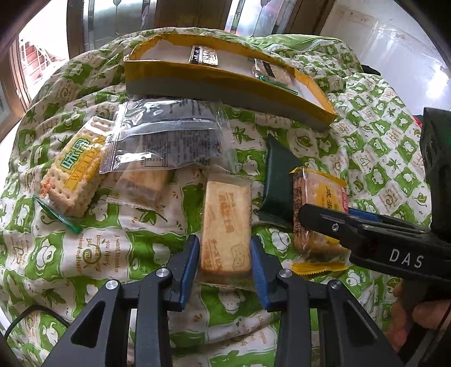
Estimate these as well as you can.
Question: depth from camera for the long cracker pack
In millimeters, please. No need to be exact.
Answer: 116 mm

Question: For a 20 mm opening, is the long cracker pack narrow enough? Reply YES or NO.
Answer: NO

